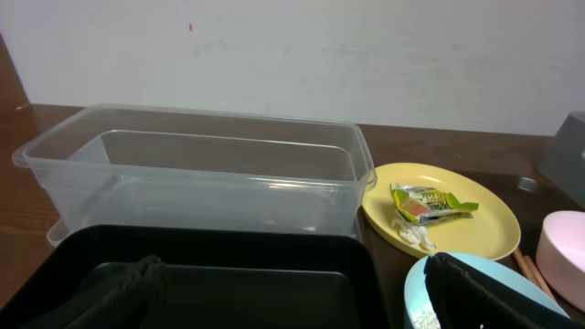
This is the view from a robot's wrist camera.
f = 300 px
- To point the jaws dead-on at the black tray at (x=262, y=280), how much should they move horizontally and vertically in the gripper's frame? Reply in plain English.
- 2.9 centimetres to the left and 14.6 centimetres down to line up with the black tray at (x=262, y=280).
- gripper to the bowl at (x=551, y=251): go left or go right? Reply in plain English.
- Should be right.
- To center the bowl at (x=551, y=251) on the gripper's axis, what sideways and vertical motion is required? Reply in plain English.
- The in-plane displacement from the gripper axis to the bowl at (x=551, y=251) amounts to 24.4 centimetres to the right and 12.4 centimetres down.
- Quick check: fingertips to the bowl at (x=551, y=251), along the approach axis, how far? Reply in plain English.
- Approximately 14.4 centimetres.
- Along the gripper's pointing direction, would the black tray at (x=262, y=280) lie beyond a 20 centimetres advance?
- no
